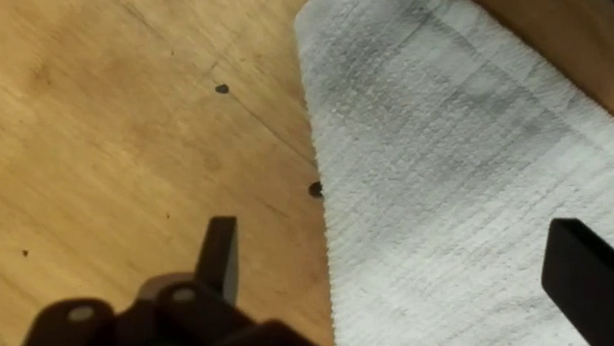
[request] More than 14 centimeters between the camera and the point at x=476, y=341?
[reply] Yep
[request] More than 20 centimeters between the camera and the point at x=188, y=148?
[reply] Yep
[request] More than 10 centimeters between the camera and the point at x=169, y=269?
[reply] Yep
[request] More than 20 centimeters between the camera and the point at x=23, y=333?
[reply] Yep
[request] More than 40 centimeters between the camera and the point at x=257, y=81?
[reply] Nope
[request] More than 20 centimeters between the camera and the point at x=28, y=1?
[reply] Yep
